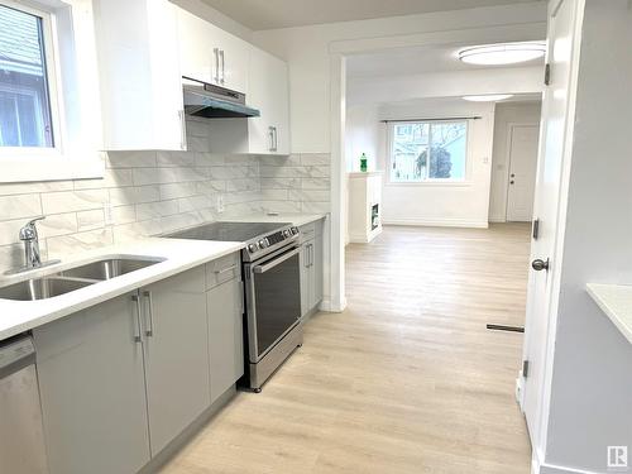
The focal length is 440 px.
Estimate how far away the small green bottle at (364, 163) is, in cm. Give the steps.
Endpoints: (363, 152), (363, 172)
Actual size: about 34.1 cm
Size in the image = 172 - 152 = 20 px
Depth = focal length * actual size / size in the image = 440 * 34.1 / 20 = 750.2 cm
